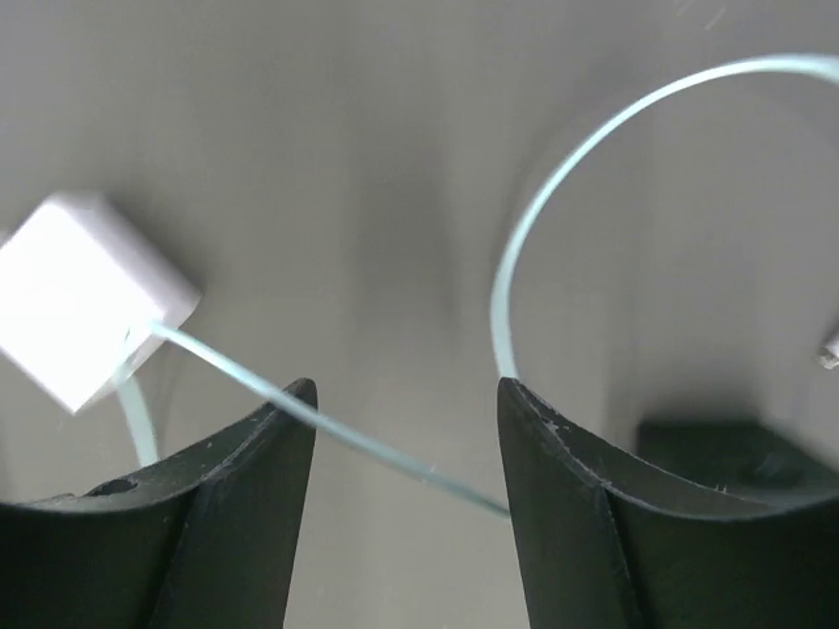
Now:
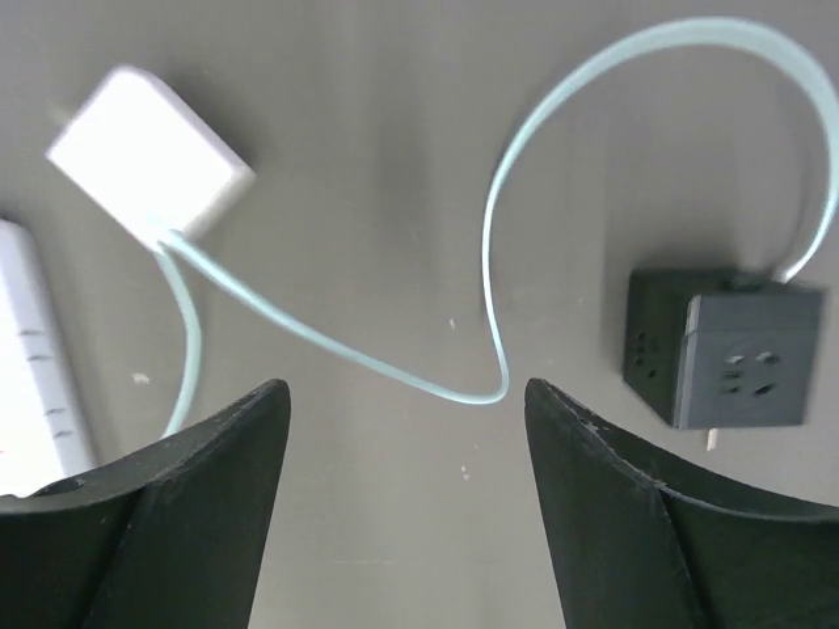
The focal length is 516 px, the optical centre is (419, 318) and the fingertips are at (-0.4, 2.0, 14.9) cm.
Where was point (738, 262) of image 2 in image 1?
[761, 412]
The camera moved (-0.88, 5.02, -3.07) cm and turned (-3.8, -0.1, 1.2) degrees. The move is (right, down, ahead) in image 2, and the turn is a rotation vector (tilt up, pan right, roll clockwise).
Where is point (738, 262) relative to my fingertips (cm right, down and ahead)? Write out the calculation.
Match in image 1: (761, 412)
Lens distortion: small
With the camera's turn undone = (761, 412) rotated by (3.8, 0.1, -1.2) degrees = (761, 370)
Disparity in y = 370 - 262 = 108 px
Pixels from centre = 370 - 318 = 52 px
Depth = (focal length * move down - pixels from centre * move ahead) / disparity = (516 * 5.02 - 52 * (-3.07)) / 108 = (2590.32 - (-159.64)) / 108 = 2749.96 / 108 = 25.5 cm
Right of the camera ~ 16.0 cm
Down from the camera ~ -2.8 cm
From the fingertips = (right, down, depth) - fingertips = (16.0, -2.8, 25.5) - (-0.4, 2.0, 14.9) = (16.4, -4.8, 10.6) cm
Between the fingers? no
